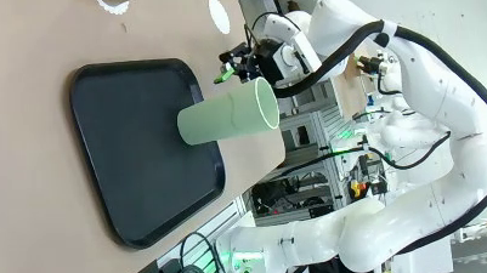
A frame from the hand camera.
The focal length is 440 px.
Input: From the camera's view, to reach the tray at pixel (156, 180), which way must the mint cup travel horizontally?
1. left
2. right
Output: 1
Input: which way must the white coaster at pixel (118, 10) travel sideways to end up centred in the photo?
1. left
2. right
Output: 2
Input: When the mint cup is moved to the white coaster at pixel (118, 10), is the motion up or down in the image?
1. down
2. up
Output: 2
